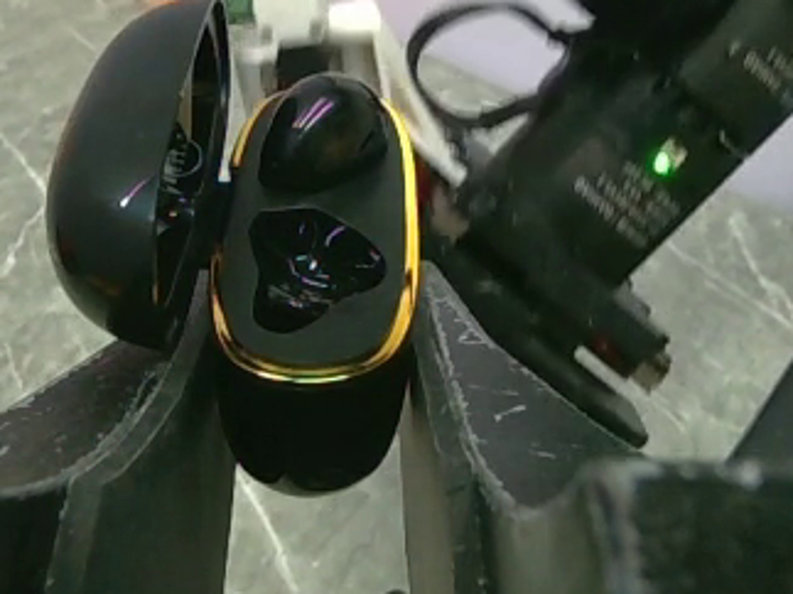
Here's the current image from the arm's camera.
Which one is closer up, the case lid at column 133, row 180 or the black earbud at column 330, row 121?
the case lid
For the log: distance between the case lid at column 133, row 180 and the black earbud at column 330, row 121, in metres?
0.032 metres
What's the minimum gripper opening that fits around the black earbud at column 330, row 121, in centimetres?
1.5 centimetres
